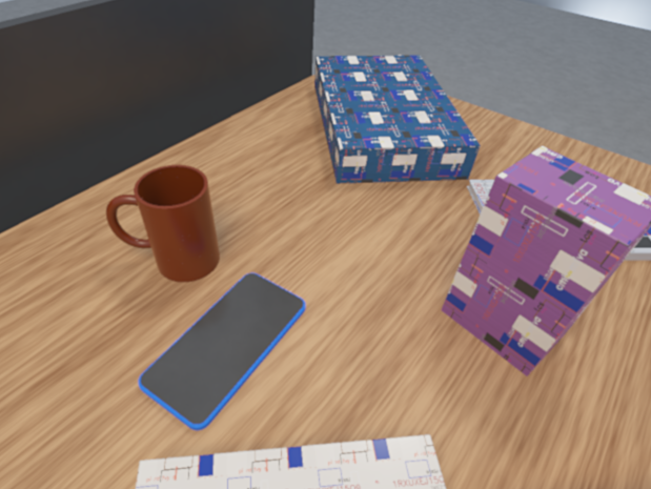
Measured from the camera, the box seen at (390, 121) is 59 centimeters away.
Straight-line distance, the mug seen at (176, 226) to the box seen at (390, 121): 33 centimeters.
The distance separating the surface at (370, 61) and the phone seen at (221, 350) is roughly 55 centimeters.
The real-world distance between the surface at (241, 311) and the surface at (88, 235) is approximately 21 centimeters.
